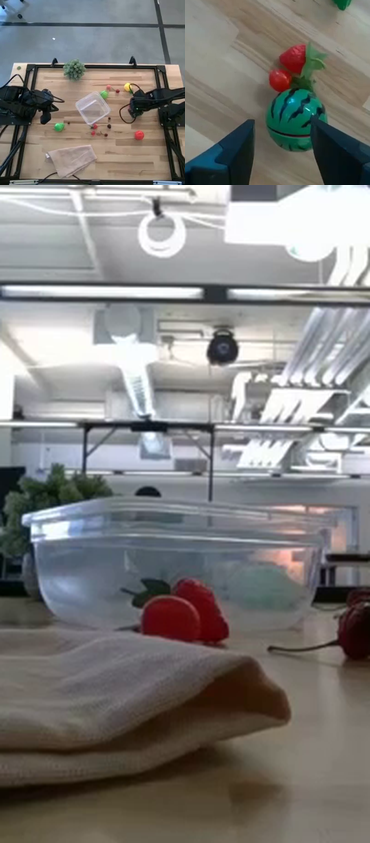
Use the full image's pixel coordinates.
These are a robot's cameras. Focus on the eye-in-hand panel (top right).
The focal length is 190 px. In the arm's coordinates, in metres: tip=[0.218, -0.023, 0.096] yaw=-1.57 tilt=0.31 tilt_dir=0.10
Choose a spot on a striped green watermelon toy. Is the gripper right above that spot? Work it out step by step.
Striped green watermelon toy: at (295, 118)
Spot straight below the gripper: (280, 112)
Error right in the image: about 0.013 m
Error up in the image: about -0.005 m
Image right, in the arm's axes = (cos(yaw), sin(yaw)) = (cos(-1.57), sin(-1.57)) = (0.001, -1.000)
Image up, in the arm's axes = (-sin(yaw), cos(yaw)) = (1.000, 0.001)
Move = error right * image right + error up * image up = 0.013 * (0.001, -1.000) + (-0.005) * (1.000, 0.001) = (-0.005, -0.013) m
Goal = tip + move = (0.218, -0.023) + (-0.005, -0.013) = (0.213, -0.036) m
Length of the move = sqrt((-0.005)^2 + (-0.013)^2) = 0.014 m
Lined up (within 0.02 m)? 0.014 < 0.02, so yes
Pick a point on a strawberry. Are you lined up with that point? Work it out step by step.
Strawberry: at (293, 57)
Spot straight below the gripper: (280, 112)
Error right in the image: about 0.014 m
Error up in the image: about 0.054 m
Image right, in the arm's axes = (cos(yaw), sin(yaw)) = (cos(-1.57), sin(-1.57)) = (0.001, -1.000)
Image up, in the arm's axes = (-sin(yaw), cos(yaw)) = (1.000, 0.001)
Move = error right * image right + error up * image up = 0.014 * (0.001, -1.000) + 0.054 * (1.000, 0.001) = (0.054, -0.014) m
Goal = tip + move = (0.218, -0.023) + (0.054, -0.014) = (0.272, -0.037) m
Length of the move = sqrt(0.054^2 + (-0.014)^2) = 0.056 m
Lined up (within 0.02 m)? 0.056 >= 0.02, so no
